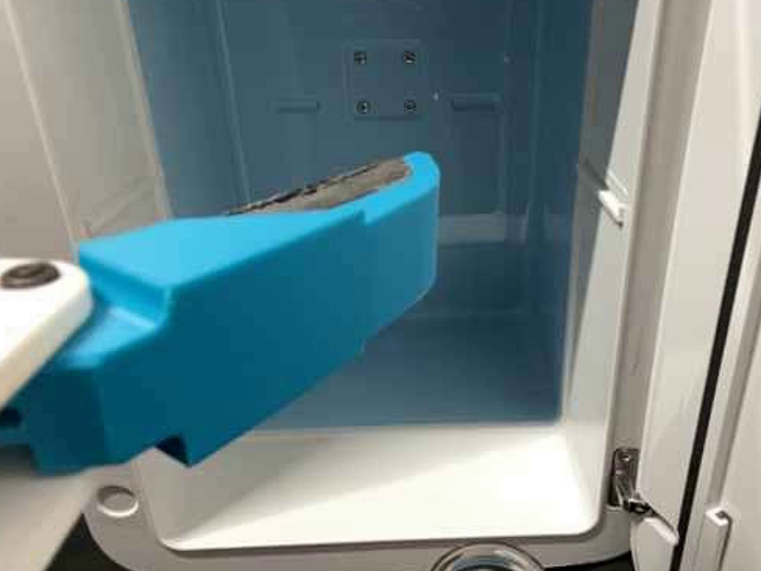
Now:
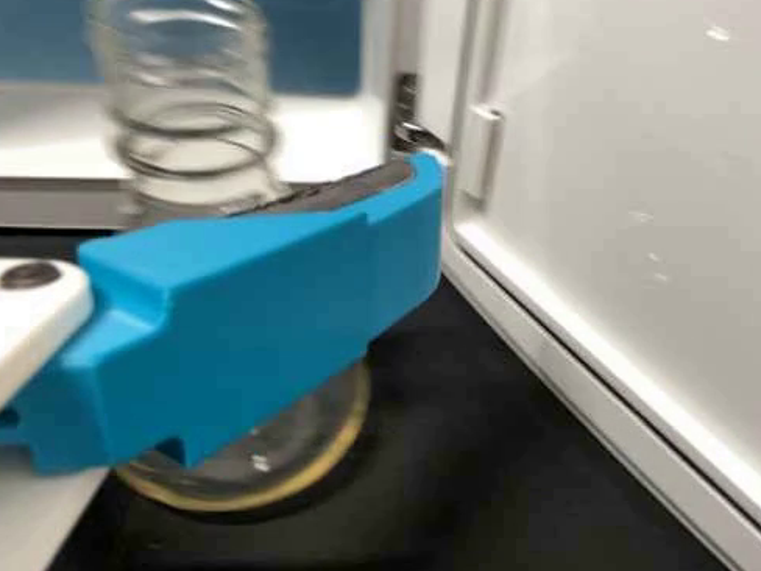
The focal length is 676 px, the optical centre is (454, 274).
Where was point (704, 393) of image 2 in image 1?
out of view
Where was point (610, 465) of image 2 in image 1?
out of view
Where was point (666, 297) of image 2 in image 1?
out of view
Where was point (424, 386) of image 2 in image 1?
out of view
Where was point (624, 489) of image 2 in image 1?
out of view
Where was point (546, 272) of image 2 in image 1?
out of view
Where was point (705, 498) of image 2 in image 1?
out of view
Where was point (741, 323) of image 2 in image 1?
out of view
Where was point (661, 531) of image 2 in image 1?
out of view
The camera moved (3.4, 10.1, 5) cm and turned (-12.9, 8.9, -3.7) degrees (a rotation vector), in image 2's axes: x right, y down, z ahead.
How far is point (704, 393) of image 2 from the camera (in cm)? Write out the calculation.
Match in image 1: out of view, so can't triangulate
Depth ≈ 20.9 cm
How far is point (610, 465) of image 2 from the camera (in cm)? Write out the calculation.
Match in image 1: out of view, so can't triangulate
Depth ≈ 23.9 cm
